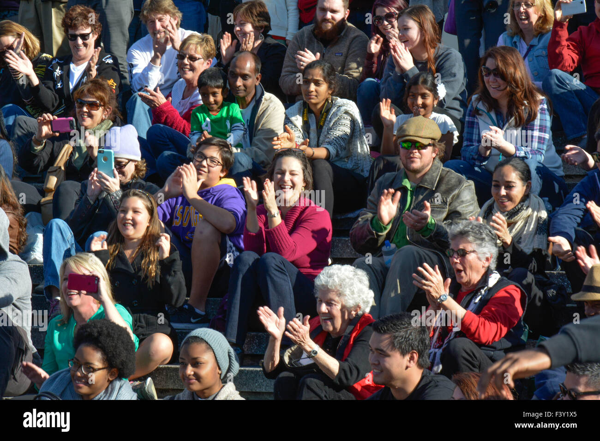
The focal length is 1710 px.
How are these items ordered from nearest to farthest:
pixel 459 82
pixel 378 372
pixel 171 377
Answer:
pixel 378 372, pixel 171 377, pixel 459 82

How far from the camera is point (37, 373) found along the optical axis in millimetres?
8953

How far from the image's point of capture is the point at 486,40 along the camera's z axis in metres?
14.7

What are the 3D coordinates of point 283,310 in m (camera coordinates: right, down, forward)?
(-0.09, 0.48, 9.04)

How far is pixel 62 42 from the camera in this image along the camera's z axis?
17109 mm

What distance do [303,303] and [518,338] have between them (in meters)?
1.52

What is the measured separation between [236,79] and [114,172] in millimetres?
1855

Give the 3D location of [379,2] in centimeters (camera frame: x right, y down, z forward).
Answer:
(66, -182, 1422)

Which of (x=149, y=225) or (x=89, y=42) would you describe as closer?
(x=149, y=225)

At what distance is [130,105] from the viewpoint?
47.8 feet

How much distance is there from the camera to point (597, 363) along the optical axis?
23.0ft

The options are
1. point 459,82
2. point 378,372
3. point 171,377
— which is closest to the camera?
point 378,372

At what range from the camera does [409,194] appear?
10.5 m

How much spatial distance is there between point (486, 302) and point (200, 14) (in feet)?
29.7

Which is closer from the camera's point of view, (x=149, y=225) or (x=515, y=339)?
(x=515, y=339)

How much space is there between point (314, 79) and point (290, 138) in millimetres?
651

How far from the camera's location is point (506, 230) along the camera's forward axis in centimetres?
955

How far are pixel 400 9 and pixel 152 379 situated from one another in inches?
213

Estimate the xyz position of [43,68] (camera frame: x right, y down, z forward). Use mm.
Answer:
(-2282, -1355, 15148)

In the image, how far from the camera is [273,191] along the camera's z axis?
10305 mm

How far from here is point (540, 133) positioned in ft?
37.5

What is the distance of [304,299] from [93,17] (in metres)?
5.99
